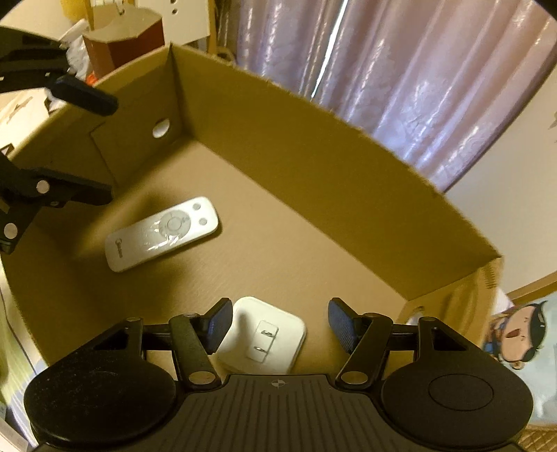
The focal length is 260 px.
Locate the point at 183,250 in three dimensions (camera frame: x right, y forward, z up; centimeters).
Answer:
(-8.9, 23.4, -1.0)

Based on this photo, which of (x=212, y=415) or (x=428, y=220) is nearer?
(x=212, y=415)

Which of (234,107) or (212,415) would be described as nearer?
(212,415)

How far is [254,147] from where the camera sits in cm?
22.5

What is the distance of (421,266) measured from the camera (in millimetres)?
186

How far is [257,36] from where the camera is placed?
42.49 inches

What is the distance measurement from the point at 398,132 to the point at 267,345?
3.958 ft

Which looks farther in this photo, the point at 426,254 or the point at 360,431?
the point at 426,254

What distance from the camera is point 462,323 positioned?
0.402 feet

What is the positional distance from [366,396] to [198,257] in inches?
8.22

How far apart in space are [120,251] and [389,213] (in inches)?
9.12

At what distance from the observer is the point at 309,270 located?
0.792 feet

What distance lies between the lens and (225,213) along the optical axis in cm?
25.6

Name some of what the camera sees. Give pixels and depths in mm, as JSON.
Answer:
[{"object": "cardboard box", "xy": [348, 194], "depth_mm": 190}]

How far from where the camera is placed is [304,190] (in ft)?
0.73

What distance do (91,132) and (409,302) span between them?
34.3 centimetres

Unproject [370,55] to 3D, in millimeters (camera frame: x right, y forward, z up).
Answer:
(395, 853, 793)

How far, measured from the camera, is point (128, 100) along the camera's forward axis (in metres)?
0.19
